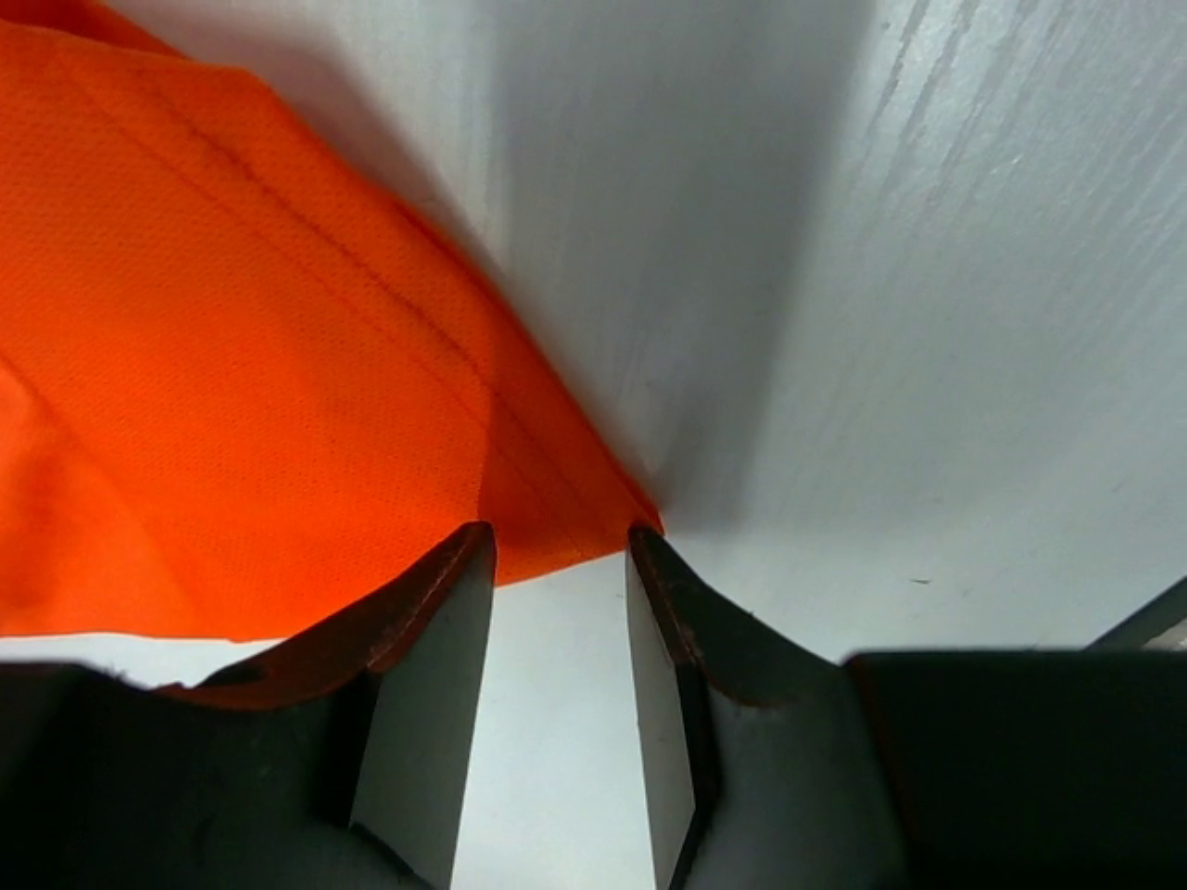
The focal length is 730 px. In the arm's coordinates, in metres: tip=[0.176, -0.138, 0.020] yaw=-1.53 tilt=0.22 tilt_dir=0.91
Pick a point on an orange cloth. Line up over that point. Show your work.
Orange cloth: pixel (266, 388)
Going straight down, the gripper lands at: (563, 521)
Error right in the picture ≈ -0.058 m
Error up in the picture ≈ 0.028 m
Picture right, in the arm's axes = (cos(yaw), sin(yaw)) = (cos(-1.53), sin(-1.53)) = (0.041, -0.999)
Picture up, in the arm's axes = (-sin(yaw), cos(yaw)) = (0.999, 0.041)
Move = error right × picture right + error up × picture up = -0.058 × (0.041, -0.999) + 0.028 × (0.999, 0.041) = (0.026, 0.059) m
Target = tip + move = (0.176, -0.138) + (0.026, 0.059) = (0.202, -0.079) m
Distance to move = √(0.026² + 0.059²) = 0.064 m
Lined up before moving (within 0.02 m)? 0.064 ≥ 0.02, so no
